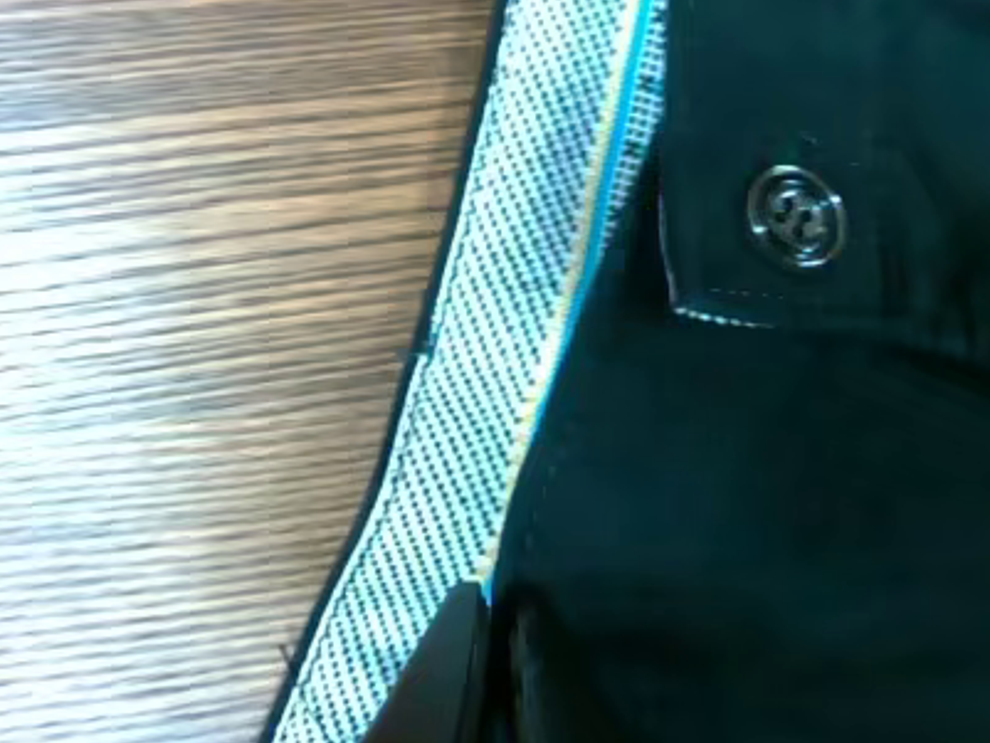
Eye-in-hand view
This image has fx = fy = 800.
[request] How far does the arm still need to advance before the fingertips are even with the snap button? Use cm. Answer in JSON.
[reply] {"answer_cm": 4.6}
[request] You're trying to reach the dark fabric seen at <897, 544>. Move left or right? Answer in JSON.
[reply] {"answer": "right"}
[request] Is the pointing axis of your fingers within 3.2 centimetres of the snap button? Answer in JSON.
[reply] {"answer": false}
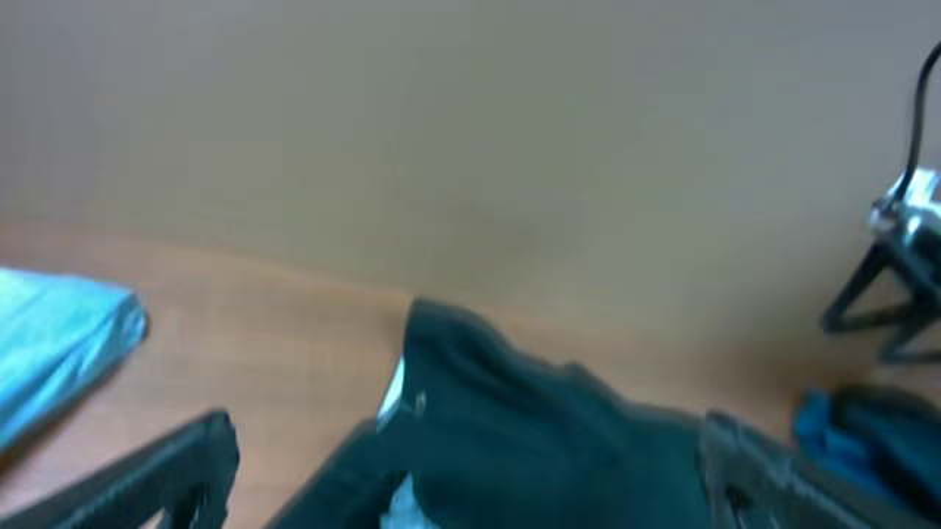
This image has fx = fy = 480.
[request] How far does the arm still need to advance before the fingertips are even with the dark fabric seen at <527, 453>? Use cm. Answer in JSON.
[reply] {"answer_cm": 26.7}
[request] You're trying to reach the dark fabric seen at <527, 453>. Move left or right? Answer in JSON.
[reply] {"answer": "right"}
